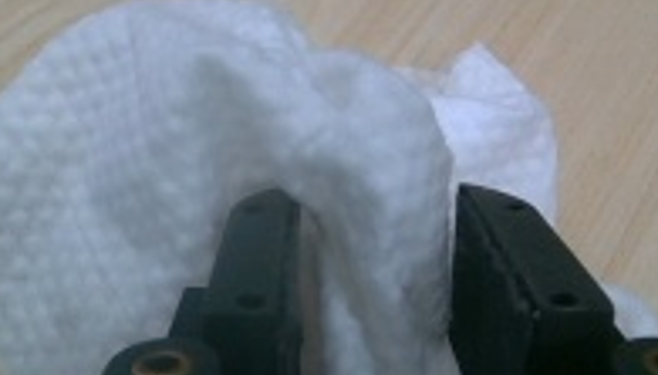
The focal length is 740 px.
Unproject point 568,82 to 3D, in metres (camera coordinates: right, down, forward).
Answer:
(0.051, -0.022, 0.159)

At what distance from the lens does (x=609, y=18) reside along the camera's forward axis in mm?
172

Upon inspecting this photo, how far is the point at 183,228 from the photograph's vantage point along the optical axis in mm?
96

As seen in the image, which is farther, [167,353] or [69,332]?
[69,332]

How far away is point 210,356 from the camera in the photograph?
0.219ft

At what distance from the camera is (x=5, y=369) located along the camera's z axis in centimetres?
9.6

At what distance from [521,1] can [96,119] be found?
107 mm

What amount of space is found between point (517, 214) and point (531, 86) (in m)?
0.074

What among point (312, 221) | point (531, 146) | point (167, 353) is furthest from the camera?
point (531, 146)

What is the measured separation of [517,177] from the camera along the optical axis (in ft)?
0.394

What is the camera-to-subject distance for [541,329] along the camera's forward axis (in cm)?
6.9

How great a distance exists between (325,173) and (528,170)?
1.82 inches

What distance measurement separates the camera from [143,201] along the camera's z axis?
0.318 feet

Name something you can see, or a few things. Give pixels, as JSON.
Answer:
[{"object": "white wipe", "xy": [268, 136]}]

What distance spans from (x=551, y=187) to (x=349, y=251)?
0.167 ft

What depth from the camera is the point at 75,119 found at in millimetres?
101

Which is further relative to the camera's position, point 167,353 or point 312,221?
point 312,221

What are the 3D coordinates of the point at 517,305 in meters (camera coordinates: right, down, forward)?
(0.019, 0.012, 0.073)
